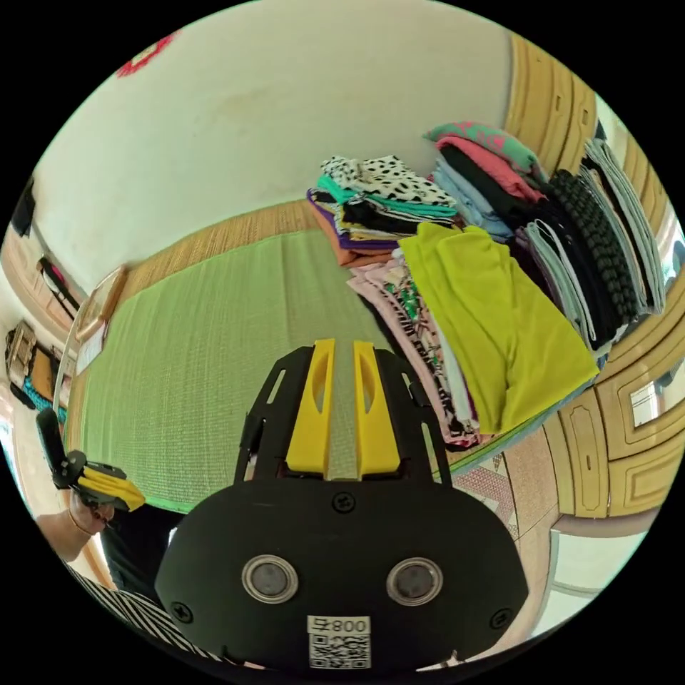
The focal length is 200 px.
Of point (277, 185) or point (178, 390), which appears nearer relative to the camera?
point (178, 390)

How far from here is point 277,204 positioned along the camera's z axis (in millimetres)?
848

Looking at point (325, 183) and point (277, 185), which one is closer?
point (325, 183)

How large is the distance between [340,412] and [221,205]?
112.3 centimetres

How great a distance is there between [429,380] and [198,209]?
4.169ft

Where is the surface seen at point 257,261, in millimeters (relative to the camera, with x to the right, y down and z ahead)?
(-327, -323, 669)

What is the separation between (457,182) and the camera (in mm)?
604

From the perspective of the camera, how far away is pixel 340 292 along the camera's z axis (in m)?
0.596

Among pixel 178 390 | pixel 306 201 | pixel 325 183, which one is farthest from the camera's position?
pixel 306 201

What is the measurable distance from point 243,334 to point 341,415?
367 mm

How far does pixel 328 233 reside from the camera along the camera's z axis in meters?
0.675

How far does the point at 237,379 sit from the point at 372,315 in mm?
416

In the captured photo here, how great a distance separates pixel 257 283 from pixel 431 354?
57.8 centimetres

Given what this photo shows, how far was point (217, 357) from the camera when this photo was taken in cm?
52.2

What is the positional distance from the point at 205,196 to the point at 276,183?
0.369 metres

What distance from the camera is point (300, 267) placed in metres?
0.644

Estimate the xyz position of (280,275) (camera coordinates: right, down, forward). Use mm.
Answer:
(-221, -247, 634)

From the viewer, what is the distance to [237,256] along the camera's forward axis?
0.693m

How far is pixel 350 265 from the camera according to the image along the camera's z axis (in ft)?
1.972

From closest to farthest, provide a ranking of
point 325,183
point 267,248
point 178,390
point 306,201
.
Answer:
point 178,390 → point 325,183 → point 267,248 → point 306,201

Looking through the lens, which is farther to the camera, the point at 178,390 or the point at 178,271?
the point at 178,271

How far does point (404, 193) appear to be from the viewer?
0.474m

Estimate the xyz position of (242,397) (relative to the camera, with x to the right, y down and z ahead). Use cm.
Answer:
(-26.6, 12.7, 47.3)
